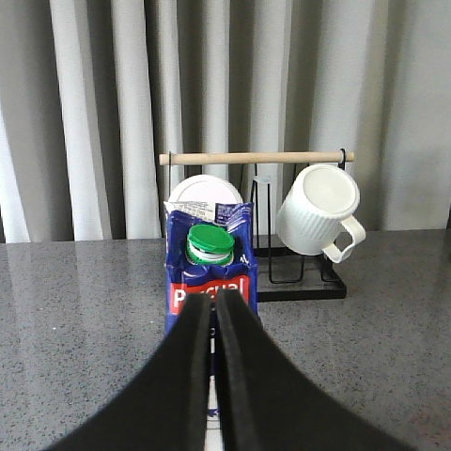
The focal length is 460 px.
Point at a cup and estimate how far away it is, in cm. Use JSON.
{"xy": [318, 209], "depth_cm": 51.8}
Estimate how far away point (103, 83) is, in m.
0.702
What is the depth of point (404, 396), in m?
0.434
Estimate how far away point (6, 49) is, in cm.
64.6
